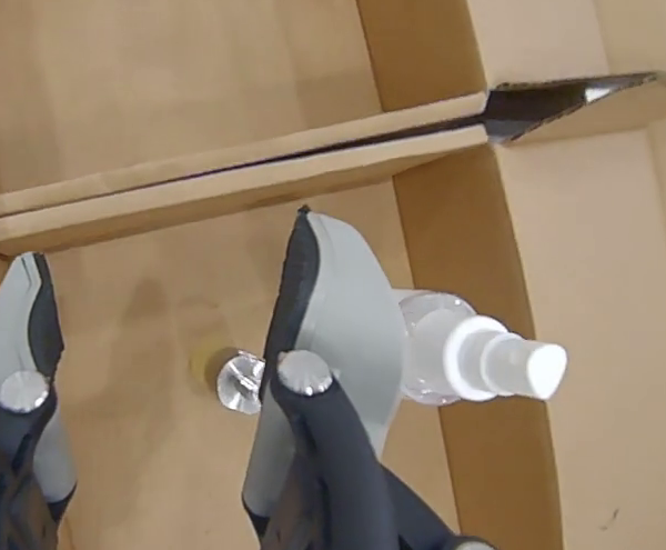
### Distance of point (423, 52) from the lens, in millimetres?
265 mm

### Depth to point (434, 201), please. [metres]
0.282 m

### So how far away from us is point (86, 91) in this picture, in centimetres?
22.9 cm

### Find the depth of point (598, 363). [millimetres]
300 mm

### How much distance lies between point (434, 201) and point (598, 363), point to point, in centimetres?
11.5 cm

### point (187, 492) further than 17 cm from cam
yes

